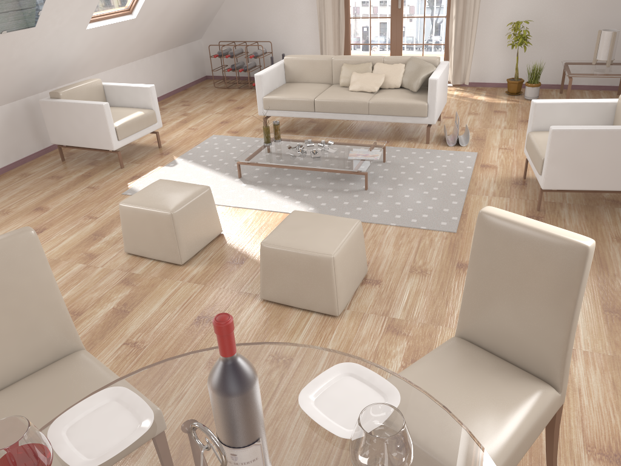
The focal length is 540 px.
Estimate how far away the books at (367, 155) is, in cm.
457.0
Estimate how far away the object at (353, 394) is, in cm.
137.6
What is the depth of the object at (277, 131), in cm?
498.7
